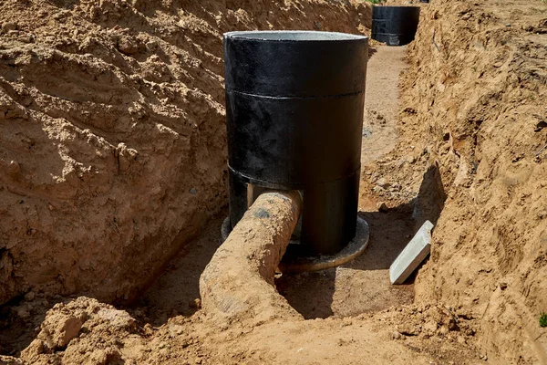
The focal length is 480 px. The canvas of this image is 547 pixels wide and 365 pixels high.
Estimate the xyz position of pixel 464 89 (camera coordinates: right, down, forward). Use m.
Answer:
(2.27, -1.10, 5.69)

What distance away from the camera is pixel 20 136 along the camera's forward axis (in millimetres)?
4574

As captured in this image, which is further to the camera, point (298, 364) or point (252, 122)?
point (252, 122)

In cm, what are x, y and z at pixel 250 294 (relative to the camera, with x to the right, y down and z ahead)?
(-16, 79, 337)

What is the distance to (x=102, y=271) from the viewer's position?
486 centimetres

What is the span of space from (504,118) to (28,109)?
458 centimetres

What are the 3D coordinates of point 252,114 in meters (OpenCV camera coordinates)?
(-0.21, -0.69, 4.82)

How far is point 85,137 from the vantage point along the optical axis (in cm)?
509

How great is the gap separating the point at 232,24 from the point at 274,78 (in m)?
5.13

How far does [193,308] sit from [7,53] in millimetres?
3262

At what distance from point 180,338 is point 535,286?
2244 millimetres

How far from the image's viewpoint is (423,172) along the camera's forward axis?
713cm

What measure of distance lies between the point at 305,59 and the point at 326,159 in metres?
1.08

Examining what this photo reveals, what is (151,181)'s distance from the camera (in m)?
5.66

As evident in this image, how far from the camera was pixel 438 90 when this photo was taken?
741cm

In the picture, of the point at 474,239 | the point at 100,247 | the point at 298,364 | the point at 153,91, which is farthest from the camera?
the point at 153,91

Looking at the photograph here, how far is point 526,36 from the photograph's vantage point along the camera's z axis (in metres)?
5.52

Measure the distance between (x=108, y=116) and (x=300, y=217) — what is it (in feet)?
8.17

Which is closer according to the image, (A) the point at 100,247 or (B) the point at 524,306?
(B) the point at 524,306

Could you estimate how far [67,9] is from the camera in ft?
20.5

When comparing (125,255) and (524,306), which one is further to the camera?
(125,255)

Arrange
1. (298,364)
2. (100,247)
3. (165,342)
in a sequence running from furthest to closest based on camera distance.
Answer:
(100,247) → (165,342) → (298,364)

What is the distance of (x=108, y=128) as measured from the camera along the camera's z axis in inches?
217
